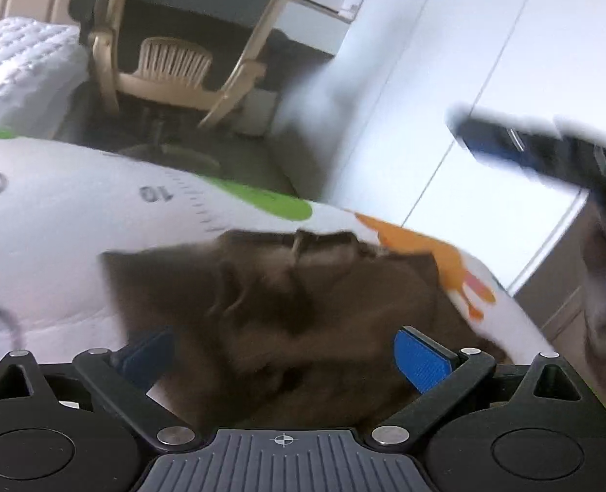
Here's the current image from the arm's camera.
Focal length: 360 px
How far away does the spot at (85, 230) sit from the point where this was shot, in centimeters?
25.0 centimeters
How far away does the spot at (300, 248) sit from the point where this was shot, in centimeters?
32.8 centimeters
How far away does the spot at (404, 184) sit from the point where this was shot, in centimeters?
105.5 centimeters
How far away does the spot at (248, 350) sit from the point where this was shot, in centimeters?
21.4 centimeters
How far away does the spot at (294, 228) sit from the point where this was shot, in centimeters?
36.7 centimeters
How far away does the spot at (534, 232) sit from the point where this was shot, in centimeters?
68.3 centimeters
